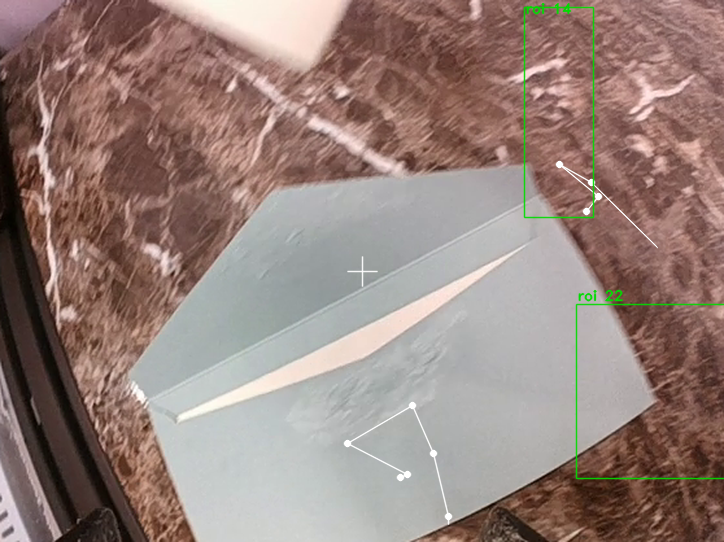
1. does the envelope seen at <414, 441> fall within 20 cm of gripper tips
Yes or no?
Yes
